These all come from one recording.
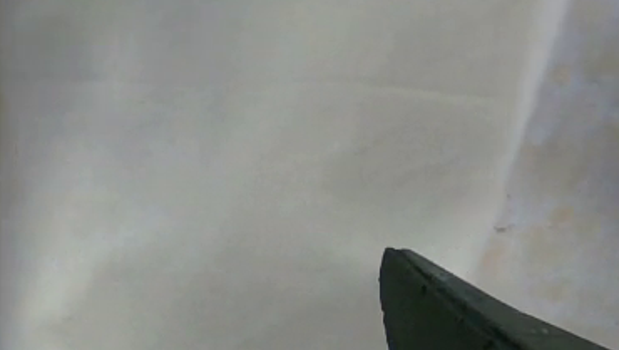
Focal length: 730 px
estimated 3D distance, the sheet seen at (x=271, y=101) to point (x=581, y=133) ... 7.1 in
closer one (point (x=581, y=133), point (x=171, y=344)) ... point (x=171, y=344)
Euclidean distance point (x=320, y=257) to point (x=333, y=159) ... 1.8 in
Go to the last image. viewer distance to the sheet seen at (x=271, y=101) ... 11.1 in
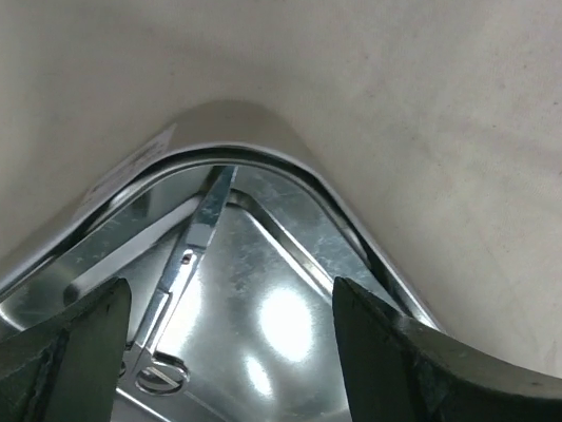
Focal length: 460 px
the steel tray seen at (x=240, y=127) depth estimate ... 5.3 in
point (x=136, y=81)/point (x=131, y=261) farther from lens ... point (x=131, y=261)
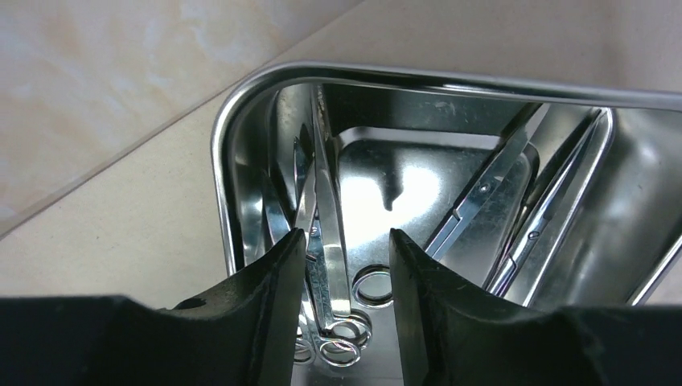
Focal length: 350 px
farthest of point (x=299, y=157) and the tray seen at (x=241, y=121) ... point (x=299, y=157)
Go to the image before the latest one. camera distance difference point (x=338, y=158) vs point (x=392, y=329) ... 1.8 in
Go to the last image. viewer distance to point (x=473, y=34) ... 5.0 in
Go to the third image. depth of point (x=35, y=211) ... 6.5 in
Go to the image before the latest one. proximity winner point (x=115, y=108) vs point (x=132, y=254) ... point (x=115, y=108)
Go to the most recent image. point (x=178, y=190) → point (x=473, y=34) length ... 5.5 in
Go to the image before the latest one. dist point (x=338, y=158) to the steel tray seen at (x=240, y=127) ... 1.3 in
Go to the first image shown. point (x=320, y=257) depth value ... 12.8 in
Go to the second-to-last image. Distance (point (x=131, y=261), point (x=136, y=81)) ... 2.7 in
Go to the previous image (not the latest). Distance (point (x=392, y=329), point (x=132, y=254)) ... 3.9 in
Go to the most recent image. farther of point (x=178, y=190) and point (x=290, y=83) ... point (x=178, y=190)
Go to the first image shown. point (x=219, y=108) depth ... 10.8 in
